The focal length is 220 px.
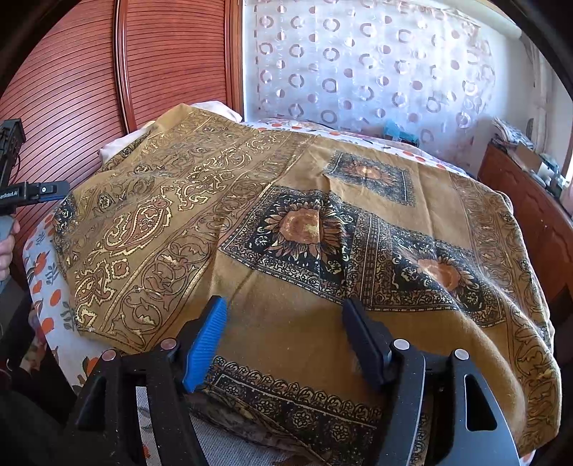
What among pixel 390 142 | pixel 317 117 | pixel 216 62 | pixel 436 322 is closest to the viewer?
pixel 436 322

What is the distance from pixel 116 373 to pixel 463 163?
227.2cm

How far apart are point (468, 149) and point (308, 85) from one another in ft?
5.09

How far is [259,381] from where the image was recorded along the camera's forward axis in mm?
91

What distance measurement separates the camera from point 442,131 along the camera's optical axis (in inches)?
54.73

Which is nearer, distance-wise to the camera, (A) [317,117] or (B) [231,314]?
(B) [231,314]

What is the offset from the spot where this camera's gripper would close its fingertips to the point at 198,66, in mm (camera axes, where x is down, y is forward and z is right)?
(-935, 676, -447)

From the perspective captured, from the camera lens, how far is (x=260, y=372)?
9.4 cm

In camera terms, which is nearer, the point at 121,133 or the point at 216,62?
the point at 121,133

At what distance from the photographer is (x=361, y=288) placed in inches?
4.81

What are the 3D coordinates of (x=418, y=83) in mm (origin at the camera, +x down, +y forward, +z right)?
(-1313, 1249, 1082)

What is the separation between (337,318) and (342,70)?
2078 millimetres

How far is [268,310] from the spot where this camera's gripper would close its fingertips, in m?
0.02

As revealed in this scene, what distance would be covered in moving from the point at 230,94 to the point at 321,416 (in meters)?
1.48

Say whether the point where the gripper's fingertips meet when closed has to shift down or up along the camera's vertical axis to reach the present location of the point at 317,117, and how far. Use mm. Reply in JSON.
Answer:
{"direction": "up", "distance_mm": 1217}

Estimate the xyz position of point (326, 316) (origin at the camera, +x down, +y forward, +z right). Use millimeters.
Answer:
(38, 113, 21)

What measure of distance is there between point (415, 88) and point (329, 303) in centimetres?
204.8

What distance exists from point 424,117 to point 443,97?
28.2cm

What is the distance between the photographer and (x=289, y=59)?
5.064 feet

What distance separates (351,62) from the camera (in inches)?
54.17

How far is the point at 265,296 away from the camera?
0.12 metres

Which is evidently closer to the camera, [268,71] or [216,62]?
[216,62]

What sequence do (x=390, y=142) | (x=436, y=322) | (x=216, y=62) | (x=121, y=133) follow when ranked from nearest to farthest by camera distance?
1. (x=436, y=322)
2. (x=121, y=133)
3. (x=216, y=62)
4. (x=390, y=142)

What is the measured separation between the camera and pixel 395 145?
114.4 centimetres

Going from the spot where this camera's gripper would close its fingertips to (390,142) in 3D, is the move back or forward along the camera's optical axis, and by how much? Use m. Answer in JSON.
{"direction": "forward", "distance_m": 1.032}

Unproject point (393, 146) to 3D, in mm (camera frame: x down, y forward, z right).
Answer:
(-582, 1148, 635)

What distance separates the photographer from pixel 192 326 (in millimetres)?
85
